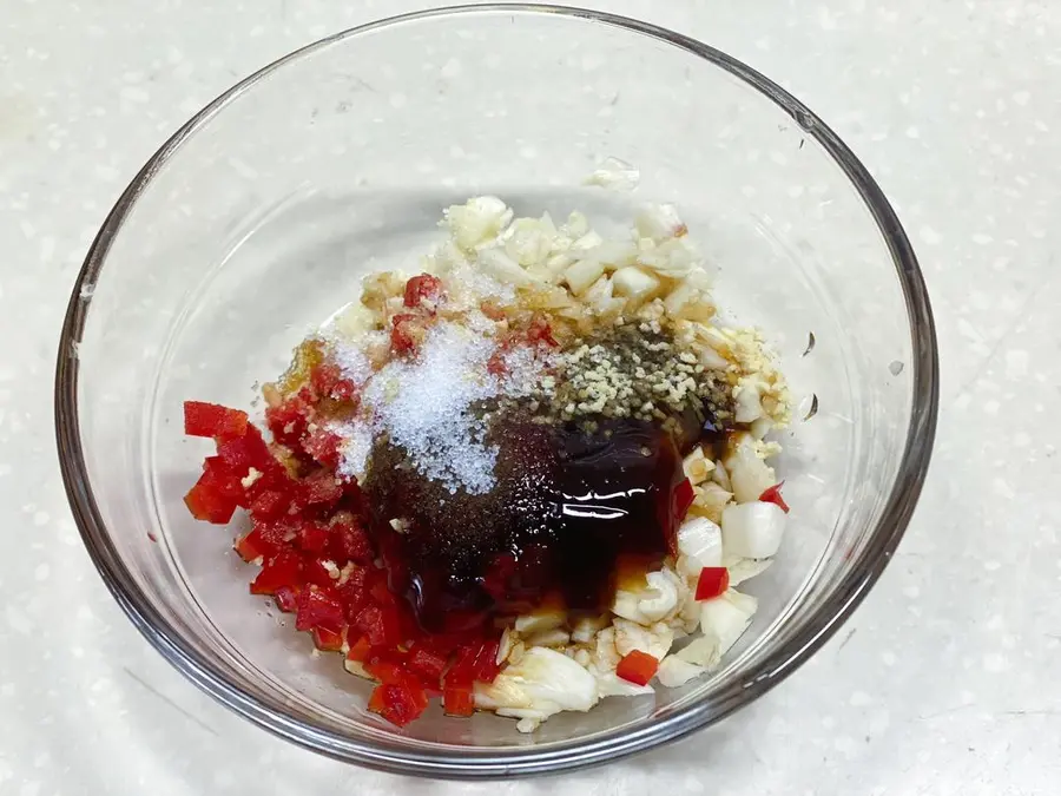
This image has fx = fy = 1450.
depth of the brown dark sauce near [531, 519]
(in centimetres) Along the camera's viewing axis, the brown dark sauce near [531, 519] is 23.9 centimetres out.
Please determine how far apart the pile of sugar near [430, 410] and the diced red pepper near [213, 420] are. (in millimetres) The estimated distance from the diced red pepper near [213, 420] to the pile of sugar near [430, 410] is 43 millimetres.
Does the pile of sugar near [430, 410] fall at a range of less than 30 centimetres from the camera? Yes.
